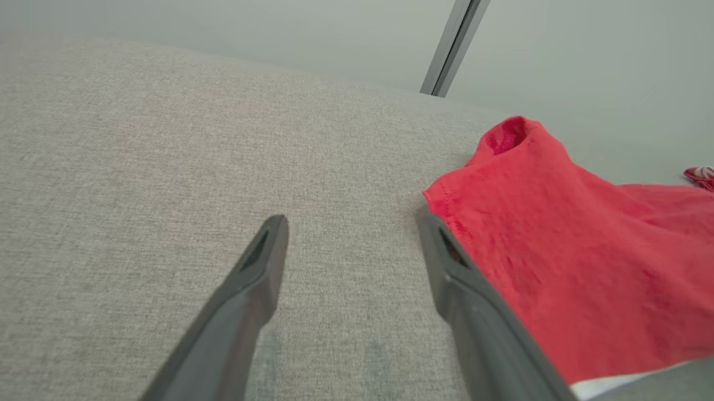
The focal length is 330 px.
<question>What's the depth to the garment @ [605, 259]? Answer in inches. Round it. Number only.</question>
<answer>7</answer>
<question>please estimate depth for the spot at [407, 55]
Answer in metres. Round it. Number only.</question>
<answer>0.67</answer>
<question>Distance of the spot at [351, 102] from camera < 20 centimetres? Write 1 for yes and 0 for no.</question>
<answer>0</answer>
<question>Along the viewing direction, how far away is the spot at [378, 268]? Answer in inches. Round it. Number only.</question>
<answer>7</answer>
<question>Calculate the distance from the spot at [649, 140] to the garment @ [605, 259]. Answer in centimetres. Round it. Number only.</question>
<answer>99</answer>
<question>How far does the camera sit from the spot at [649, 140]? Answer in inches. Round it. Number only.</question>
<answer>34</answer>
